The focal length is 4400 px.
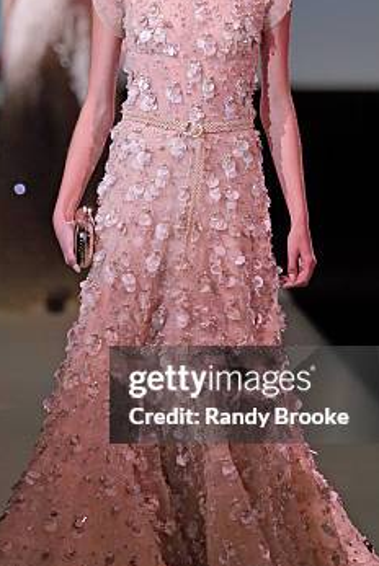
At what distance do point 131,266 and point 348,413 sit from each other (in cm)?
111

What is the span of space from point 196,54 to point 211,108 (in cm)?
10

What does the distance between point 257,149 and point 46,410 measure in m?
0.62

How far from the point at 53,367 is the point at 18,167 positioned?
0.50 meters

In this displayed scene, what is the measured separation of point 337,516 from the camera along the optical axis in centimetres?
823

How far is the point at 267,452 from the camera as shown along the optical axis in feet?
26.8

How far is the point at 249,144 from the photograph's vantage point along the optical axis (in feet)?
26.5

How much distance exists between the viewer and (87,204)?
882cm

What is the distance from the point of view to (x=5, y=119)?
904cm

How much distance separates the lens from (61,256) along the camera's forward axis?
8953 mm

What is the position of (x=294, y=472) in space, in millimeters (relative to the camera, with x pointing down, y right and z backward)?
(353, 197, -8216)

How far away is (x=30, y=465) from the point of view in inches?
315

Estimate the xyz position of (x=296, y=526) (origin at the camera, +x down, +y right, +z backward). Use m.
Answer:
(0.45, 0.20, -8.15)

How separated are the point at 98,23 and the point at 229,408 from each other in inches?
30.1

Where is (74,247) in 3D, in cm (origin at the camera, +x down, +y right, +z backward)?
(-7, -22, -822)

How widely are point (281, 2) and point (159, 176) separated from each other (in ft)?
1.32

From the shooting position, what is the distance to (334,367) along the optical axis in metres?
8.99

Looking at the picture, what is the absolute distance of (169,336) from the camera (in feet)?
26.7
